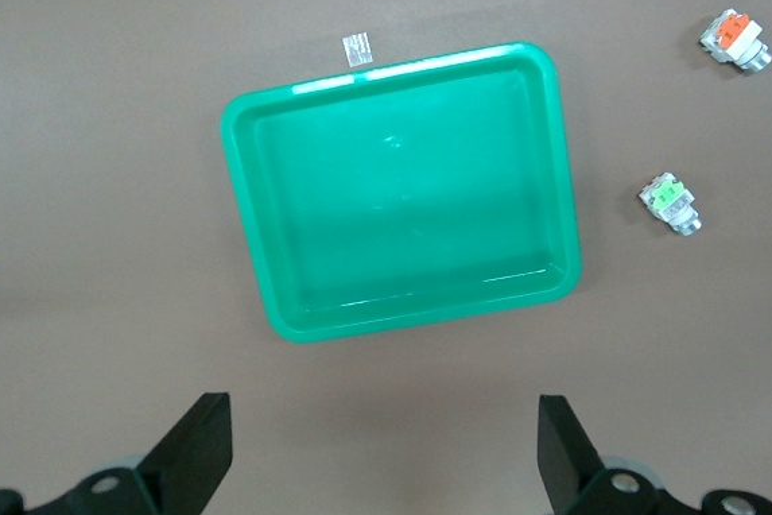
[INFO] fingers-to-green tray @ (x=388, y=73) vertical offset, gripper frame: up by 16.3 centimeters
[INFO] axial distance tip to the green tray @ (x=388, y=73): 35.9 centimeters
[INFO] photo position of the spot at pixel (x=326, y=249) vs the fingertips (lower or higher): higher
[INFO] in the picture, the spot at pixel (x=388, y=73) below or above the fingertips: above
